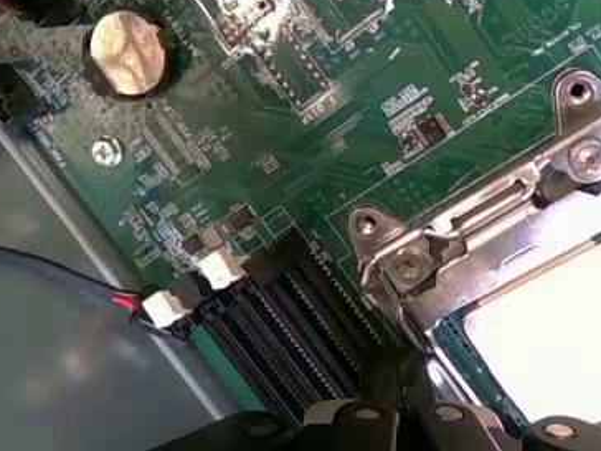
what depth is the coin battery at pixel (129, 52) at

Estimated at 6.1 in.

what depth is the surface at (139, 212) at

Estimated at 7.0 in.

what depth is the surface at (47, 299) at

Estimated at 6.3 in.

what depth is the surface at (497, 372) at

Estimated at 6.0 in.

